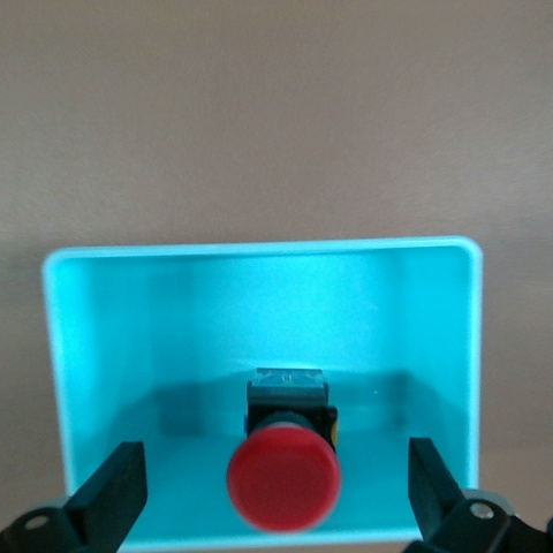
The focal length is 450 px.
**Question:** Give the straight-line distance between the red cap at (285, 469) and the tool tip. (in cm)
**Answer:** Approx. 2 cm

